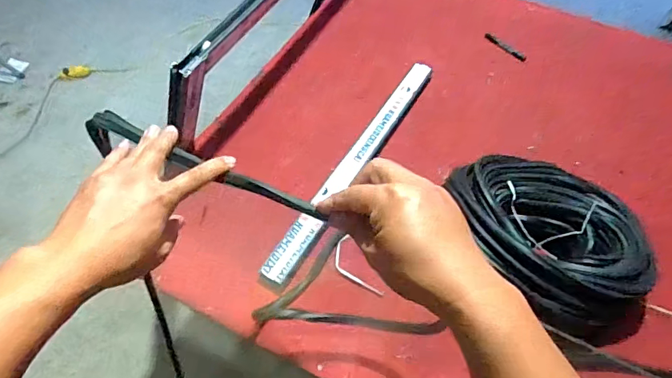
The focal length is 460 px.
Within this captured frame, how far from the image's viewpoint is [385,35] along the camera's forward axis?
1.37 m

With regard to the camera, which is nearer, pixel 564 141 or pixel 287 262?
pixel 287 262

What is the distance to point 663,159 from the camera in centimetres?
133.2

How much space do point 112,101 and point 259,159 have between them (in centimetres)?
184.3

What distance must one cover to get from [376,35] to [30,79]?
1.94 m

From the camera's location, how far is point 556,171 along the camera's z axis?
906mm

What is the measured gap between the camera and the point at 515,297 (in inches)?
13.75

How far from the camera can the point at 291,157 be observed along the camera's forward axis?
100.1 centimetres

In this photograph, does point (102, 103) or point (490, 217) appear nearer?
point (490, 217)

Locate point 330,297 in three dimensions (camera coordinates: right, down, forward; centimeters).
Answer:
(-1.0, 18.6, 78.3)

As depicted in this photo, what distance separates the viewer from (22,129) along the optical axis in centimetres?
213.5

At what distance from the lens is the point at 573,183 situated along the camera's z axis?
88.4cm

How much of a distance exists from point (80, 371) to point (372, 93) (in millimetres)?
1309

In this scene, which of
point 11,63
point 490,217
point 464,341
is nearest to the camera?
point 464,341

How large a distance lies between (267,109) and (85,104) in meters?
1.73

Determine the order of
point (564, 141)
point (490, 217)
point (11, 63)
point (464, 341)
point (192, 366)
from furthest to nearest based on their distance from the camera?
1. point (11, 63)
2. point (192, 366)
3. point (564, 141)
4. point (490, 217)
5. point (464, 341)

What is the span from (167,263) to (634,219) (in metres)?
0.84

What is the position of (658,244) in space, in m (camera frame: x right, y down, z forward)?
(0.984, 0.168, 1.391)

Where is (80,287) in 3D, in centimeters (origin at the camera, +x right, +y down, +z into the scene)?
(-21.1, 8.1, 37.5)

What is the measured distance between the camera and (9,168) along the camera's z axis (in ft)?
6.69

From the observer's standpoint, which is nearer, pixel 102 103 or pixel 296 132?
pixel 296 132

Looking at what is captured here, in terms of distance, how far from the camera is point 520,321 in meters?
0.34

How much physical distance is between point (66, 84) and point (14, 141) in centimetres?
39.8
